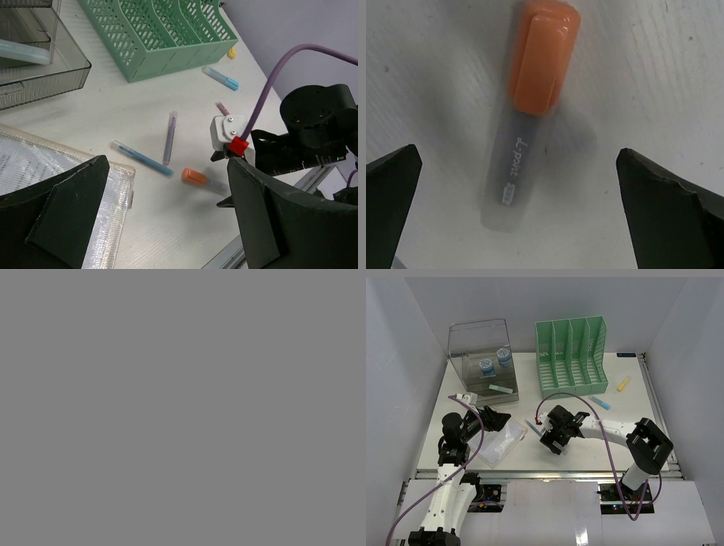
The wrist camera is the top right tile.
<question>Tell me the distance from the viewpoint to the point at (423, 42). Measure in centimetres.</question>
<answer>approx. 14.6 centimetres</answer>
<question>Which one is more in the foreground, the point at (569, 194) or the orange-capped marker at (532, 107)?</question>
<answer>the orange-capped marker at (532, 107)</answer>
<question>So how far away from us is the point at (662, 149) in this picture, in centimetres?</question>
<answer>approx. 17.0 centimetres</answer>
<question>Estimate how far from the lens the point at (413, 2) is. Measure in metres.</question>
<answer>approx. 0.138 metres</answer>
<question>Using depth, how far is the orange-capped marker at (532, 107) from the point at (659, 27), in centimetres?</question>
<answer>approx. 6.2 centimetres</answer>
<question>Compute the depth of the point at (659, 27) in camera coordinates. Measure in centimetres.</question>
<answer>approx. 14.2 centimetres</answer>
